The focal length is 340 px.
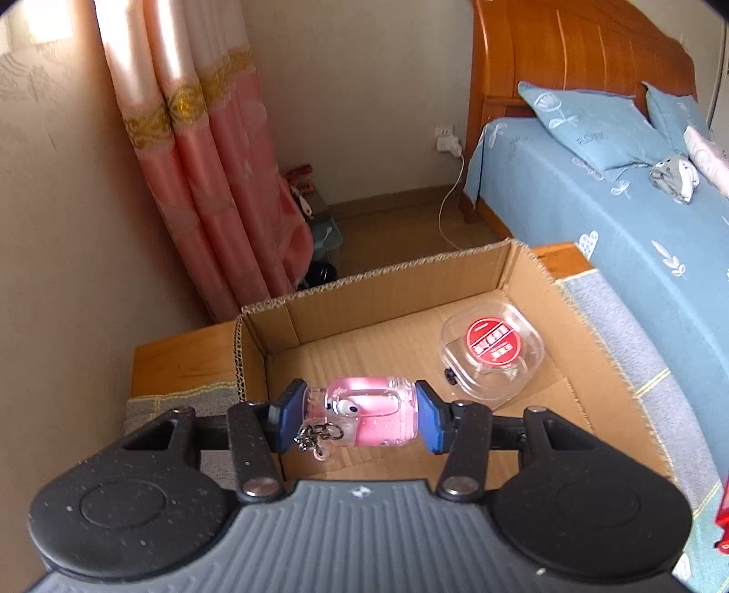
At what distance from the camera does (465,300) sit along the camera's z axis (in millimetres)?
306

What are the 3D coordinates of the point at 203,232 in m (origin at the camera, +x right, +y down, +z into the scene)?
(-0.231, -0.110, 0.459)

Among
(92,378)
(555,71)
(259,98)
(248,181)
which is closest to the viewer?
(92,378)

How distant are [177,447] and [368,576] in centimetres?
5.7

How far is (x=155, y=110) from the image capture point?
301 mm

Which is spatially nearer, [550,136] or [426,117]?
[550,136]

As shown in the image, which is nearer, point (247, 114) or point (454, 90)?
point (247, 114)

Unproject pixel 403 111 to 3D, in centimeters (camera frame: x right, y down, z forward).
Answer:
(14.2, -64.3, 98.3)

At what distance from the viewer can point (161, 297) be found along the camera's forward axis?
17.27 inches

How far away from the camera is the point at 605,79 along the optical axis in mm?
832

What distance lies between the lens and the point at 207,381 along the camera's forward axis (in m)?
0.280

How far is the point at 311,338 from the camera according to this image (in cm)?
28.1

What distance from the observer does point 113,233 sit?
0.329 metres

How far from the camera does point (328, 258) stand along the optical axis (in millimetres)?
1065

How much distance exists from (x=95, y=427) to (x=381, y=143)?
3.636 feet

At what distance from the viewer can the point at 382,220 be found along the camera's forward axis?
48.49 inches

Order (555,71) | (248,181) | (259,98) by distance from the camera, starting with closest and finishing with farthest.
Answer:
(248,181) < (259,98) < (555,71)

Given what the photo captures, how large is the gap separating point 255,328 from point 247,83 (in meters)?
0.623

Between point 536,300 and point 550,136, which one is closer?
point 536,300

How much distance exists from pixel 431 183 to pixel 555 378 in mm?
1121

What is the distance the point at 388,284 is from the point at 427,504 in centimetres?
21.6

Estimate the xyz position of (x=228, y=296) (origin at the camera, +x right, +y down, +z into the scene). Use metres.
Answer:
(-0.223, -0.018, 0.546)

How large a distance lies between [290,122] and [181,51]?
709 mm
